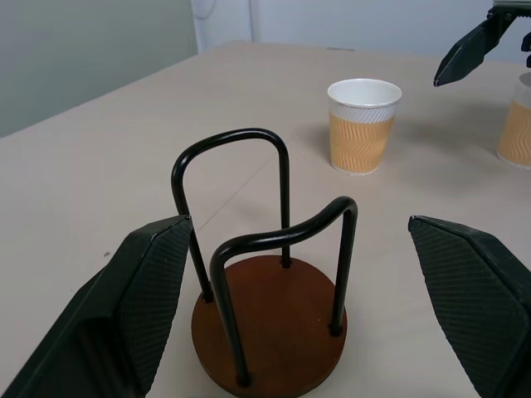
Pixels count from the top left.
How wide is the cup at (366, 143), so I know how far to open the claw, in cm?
6.4 cm
